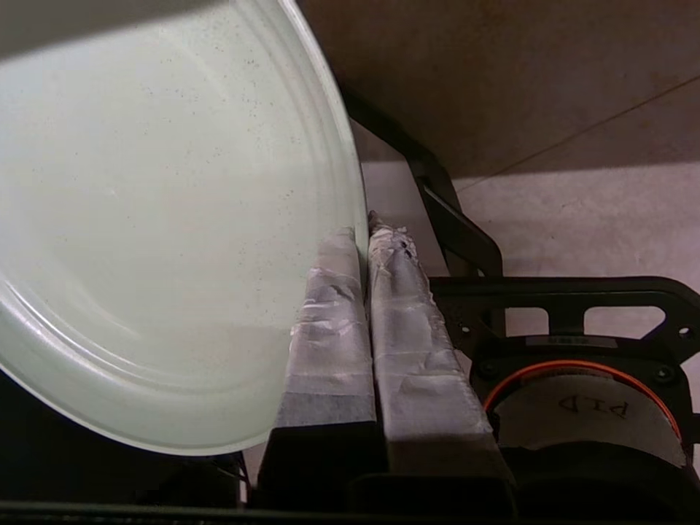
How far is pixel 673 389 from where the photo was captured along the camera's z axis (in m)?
0.233

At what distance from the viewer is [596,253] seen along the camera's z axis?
66.2 cm

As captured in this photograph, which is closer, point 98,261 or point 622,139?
point 98,261

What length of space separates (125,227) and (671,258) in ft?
2.250

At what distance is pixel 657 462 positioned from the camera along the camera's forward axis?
7.18 inches

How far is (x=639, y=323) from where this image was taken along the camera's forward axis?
0.648m

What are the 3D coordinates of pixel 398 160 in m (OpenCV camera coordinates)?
(0.045, -0.098, 0.460)

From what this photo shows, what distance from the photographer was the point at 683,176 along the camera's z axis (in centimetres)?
59.4

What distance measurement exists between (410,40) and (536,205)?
27.7cm

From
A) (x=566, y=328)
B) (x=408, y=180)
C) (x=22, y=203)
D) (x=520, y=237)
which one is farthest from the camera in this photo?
(x=520, y=237)

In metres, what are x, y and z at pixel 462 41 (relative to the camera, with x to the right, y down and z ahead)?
(0.140, -0.279, 0.602)

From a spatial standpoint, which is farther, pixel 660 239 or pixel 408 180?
pixel 660 239

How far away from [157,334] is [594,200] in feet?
2.005

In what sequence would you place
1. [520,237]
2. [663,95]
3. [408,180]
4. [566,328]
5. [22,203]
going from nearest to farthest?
[22,203] < [566,328] < [408,180] < [663,95] < [520,237]

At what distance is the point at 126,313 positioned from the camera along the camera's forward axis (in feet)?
0.608

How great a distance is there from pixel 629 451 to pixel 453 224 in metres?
0.318

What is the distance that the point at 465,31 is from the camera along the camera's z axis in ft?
1.955

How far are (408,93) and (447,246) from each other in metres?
0.263

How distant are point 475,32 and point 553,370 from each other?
49.2cm

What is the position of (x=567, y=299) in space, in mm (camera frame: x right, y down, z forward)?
(113, 19, 253)

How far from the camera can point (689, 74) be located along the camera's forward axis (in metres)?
0.552

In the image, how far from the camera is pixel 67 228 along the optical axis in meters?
0.178
